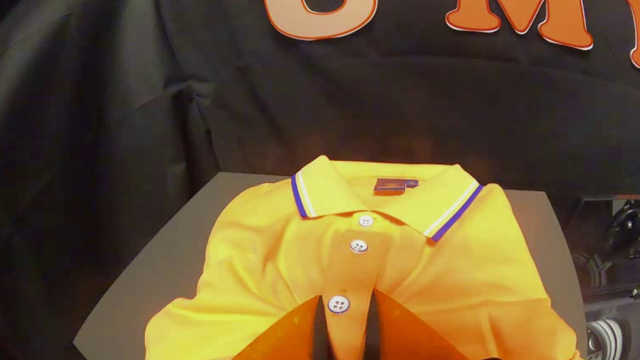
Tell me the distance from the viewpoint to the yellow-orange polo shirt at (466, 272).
0.145 m
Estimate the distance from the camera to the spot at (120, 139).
0.582 m
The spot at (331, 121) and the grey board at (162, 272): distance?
0.620 m
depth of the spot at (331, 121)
0.742 m
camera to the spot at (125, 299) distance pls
0.189 m
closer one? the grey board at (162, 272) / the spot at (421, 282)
the spot at (421, 282)
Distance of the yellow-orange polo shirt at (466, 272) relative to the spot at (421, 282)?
0.030 m
